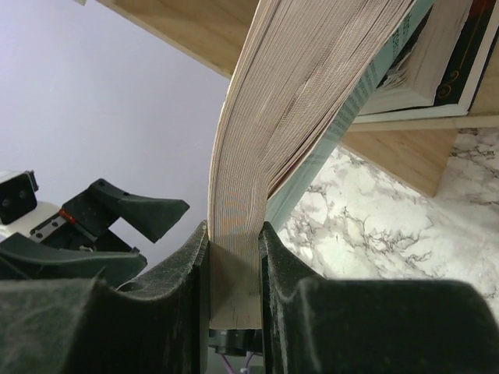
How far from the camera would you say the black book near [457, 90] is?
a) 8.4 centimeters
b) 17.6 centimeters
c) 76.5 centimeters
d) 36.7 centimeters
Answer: b)
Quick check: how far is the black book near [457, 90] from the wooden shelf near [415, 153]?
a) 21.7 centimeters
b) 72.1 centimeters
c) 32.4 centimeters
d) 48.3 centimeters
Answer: a)
